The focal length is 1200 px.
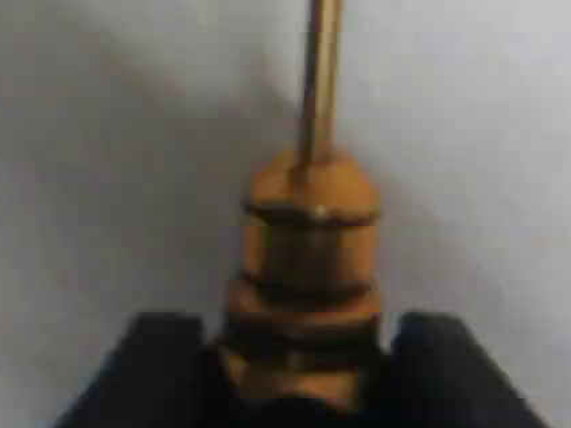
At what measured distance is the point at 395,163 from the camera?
0.413ft

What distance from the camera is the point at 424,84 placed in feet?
0.41

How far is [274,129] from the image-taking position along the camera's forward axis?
0.405 ft

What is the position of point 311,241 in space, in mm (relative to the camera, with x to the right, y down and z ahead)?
(2, 3, 111)

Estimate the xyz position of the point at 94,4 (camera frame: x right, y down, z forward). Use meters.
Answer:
(-0.019, -0.021, 0.118)

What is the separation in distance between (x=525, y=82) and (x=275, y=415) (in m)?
0.05

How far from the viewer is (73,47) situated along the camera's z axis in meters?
0.12

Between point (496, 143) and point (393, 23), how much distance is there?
17mm

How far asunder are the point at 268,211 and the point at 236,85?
16 millimetres

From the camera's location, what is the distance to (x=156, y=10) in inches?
4.66

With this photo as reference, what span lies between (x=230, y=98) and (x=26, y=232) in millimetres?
25

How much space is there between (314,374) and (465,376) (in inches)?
0.52

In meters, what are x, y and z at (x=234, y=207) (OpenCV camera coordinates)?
(-0.005, -0.001, 0.126)

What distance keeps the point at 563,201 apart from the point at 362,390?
0.135 feet

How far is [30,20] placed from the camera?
117mm

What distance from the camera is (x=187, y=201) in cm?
12.5

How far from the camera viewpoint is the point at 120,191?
124 mm

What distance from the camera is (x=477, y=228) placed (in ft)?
0.42
